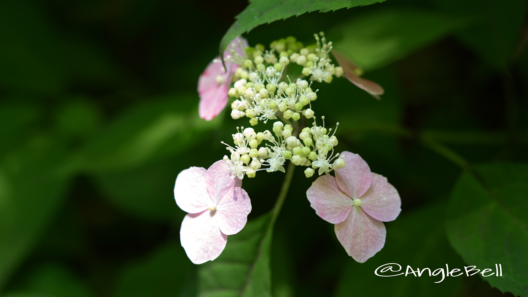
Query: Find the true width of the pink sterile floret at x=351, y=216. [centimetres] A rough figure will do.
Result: roughly 3 cm
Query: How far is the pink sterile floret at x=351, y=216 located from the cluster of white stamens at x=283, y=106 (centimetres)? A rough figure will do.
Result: The distance is about 3 cm.
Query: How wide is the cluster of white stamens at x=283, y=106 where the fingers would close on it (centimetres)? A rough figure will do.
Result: Close to 3 cm.
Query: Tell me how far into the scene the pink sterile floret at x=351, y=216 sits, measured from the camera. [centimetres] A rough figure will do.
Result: Roughly 12 cm.
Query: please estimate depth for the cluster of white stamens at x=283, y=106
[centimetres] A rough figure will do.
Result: Close to 12 cm.
